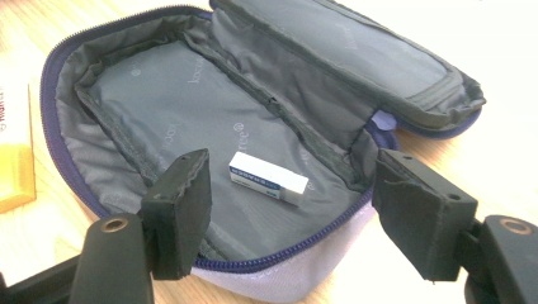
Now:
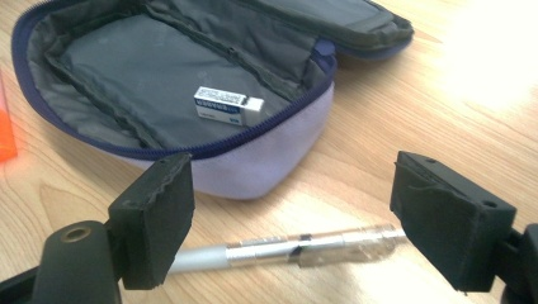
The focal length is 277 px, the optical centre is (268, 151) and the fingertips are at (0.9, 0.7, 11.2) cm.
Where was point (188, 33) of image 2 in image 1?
[226, 71]
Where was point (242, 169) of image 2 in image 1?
[280, 281]
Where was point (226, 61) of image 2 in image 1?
[265, 110]
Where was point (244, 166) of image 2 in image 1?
[282, 279]
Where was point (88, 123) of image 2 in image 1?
[111, 186]
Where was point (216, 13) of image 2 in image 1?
[259, 52]
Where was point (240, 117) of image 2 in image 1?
[278, 192]
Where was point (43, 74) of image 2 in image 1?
[70, 113]
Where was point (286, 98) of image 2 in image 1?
[329, 167]
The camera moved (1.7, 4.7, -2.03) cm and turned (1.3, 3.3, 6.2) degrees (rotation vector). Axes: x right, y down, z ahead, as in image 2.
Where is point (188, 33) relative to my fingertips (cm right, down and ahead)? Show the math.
Same point in image 1: (226, 71)
Lens distortion: small
Corrected for the turn = (226, 71) rotated by (-1.3, -3.3, -6.2) degrees = (202, 83)
Parallax in y = 83 - 33 = 50 px
Pixels from centre = 83 - 151 = -68 px
Depth = (focal length * move down - pixels from centre * move ahead) / parallax = (277 * 4.7 - (-68) * (-2.03)) / 50 = (1301.9 - 138.04) / 50 = 1163.86 / 50 = 23.3 cm
Right of the camera ~ -6.8 cm
Down from the camera ~ -10.0 cm
Offset = (right, down, depth) - fingertips = (-6.8, -10.0, 23.3) - (0.9, 0.7, 11.2) = (-7.7, -10.7, 12.1) cm
Would the fingertips close on that exact spot? no
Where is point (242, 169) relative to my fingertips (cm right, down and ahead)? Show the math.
Same point in image 1: (280, 281)
Lens distortion: small
Corrected for the turn = (280, 281) rotated by (-1.3, -3.3, -6.2) degrees = (279, 287)
Parallax in y = 287 - 169 = 118 px
Pixels from centre = 287 - 151 = 136 px
Depth = (focal length * move down - pixels from centre * move ahead) / parallax = (277 * 4.7 - 136 * (-2.03)) / 118 = (1301.9 - (-276.08)) / 118 = 1577.98 / 118 = 13.4 cm
Right of the camera = (x - centre x) * depth / focal length = (242 - 268) * 13.4 / 277 = -1.3 cm
Down from the camera = (y - centre y) * depth / focal length = (169 - 151) * 13.4 / 277 = 0.9 cm
Offset = (right, down, depth) - fingertips = (-1.3, 0.9, 13.4) - (0.9, 0.7, 11.2) = (-2.2, 0.2, 2.2) cm
Would the fingertips close on that exact spot? no
